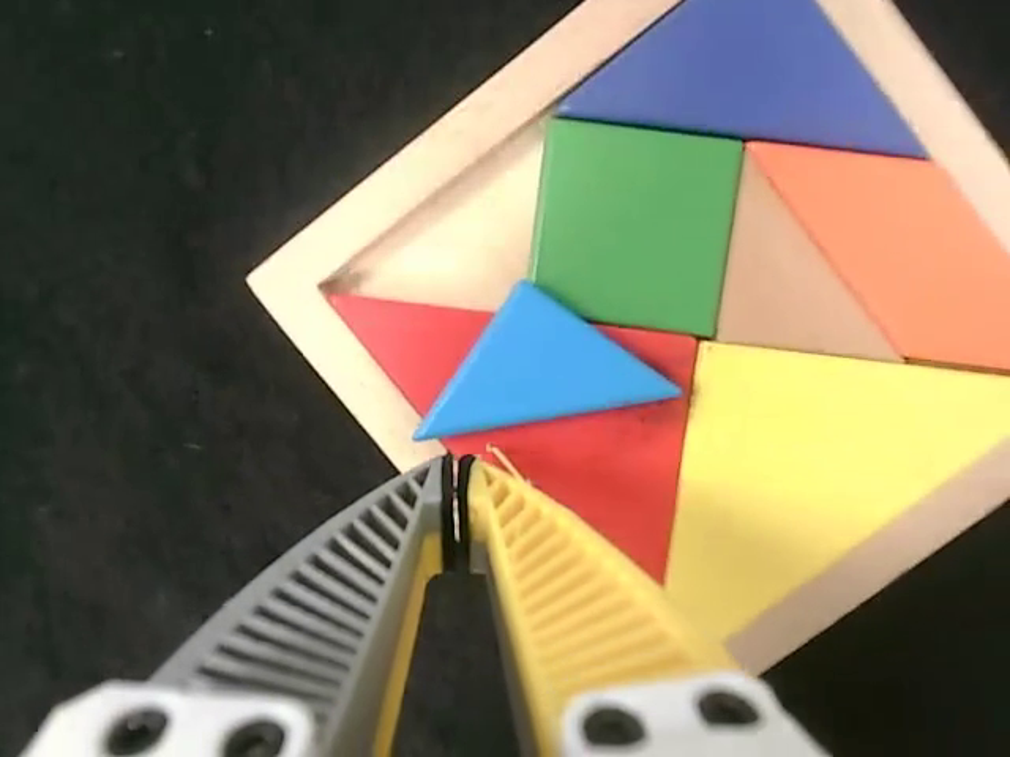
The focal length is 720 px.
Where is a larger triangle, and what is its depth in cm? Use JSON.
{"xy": [608, 475], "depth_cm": 13.5}
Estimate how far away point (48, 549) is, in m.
0.146
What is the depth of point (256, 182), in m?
0.139
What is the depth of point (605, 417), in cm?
13.4
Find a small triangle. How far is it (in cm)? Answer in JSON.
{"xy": [545, 368], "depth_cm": 12.9}
